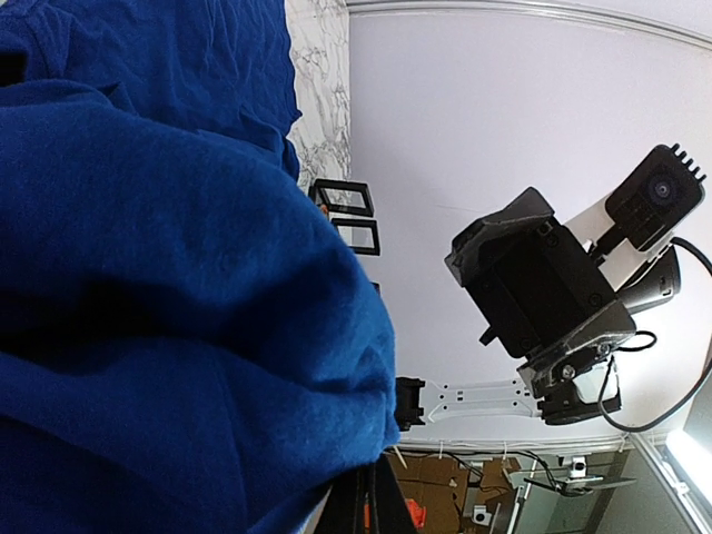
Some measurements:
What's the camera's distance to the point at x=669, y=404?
That's 28.9 inches.
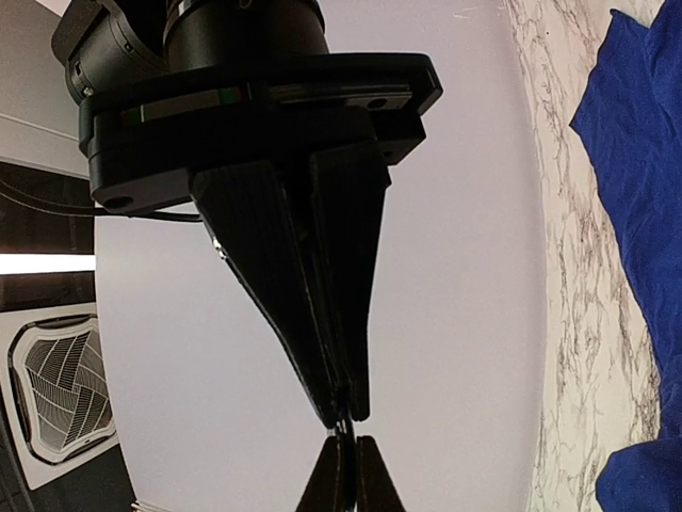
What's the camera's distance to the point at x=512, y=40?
That's 20.7 inches.
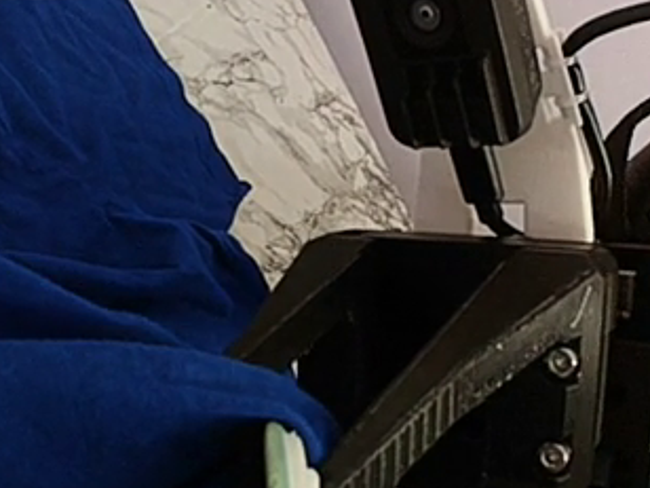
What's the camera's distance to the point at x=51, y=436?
That's 3.8 inches.
